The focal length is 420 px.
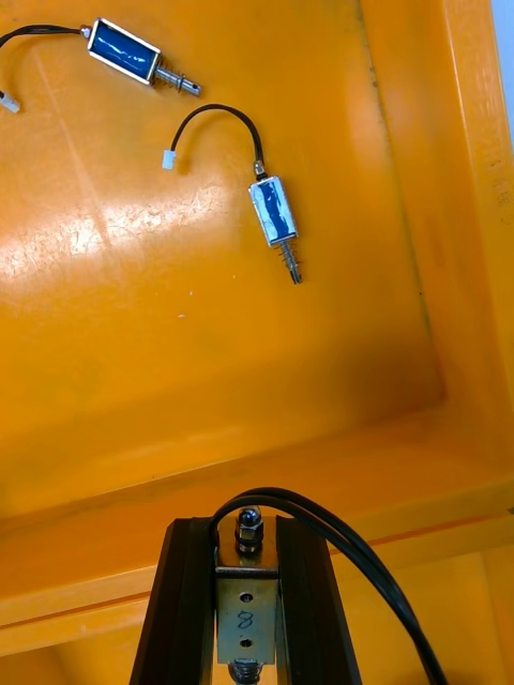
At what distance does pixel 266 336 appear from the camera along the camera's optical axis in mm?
233

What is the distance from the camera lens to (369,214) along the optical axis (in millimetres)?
215

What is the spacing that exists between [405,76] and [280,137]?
0.200 feet

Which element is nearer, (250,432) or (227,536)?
(227,536)

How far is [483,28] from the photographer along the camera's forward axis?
0.452 ft

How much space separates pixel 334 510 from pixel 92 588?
0.122 meters

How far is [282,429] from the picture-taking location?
24.7 centimetres

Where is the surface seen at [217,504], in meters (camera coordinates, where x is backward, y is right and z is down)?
(-0.223, -0.015, 0.092)

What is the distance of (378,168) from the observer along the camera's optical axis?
0.210 m

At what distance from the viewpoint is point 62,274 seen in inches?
8.99

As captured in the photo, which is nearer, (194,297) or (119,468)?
(194,297)

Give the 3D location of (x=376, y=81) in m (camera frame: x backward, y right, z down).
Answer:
(-0.200, 0.062, -0.120)

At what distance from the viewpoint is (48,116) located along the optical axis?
208mm

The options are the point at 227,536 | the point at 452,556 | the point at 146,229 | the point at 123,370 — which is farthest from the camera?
the point at 123,370

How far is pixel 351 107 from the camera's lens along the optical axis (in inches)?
8.01

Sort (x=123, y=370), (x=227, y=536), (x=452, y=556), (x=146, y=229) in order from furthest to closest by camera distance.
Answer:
(x=123, y=370) > (x=146, y=229) > (x=452, y=556) > (x=227, y=536)

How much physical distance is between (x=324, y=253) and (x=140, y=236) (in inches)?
3.83

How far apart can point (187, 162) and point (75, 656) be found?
1.114 feet

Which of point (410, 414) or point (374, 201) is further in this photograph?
point (410, 414)

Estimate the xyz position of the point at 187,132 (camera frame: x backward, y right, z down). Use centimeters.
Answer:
(-20.9, -2.9, -10.0)

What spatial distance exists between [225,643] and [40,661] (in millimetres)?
283

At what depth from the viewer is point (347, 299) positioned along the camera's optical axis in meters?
0.227

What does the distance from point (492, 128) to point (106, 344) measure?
20.4 centimetres
